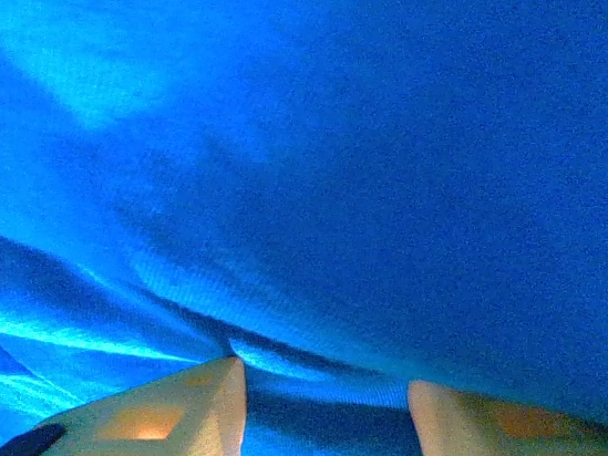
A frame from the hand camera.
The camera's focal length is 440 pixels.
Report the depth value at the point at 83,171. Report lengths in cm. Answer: Estimated at 8.3 cm.
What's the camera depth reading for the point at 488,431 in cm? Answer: 6.1 cm or so.
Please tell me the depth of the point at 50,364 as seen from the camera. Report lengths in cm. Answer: Roughly 10.6 cm from the viewpoint.
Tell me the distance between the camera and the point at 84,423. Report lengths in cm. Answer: I'd say 6.7 cm.
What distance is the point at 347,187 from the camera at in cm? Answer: I'd say 7.2 cm.
